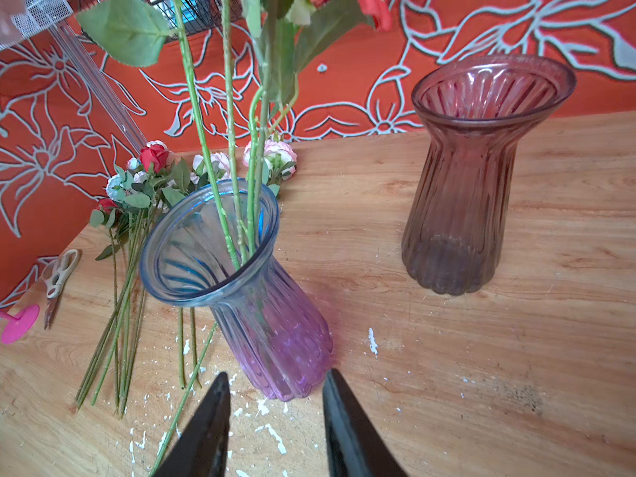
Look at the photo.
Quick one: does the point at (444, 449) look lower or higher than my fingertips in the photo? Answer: lower
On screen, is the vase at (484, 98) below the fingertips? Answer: no
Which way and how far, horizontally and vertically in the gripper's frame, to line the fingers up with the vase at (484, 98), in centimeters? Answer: right 17.7 centimeters; up 8.2 centimeters
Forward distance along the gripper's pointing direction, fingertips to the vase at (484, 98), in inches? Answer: 7.7 inches
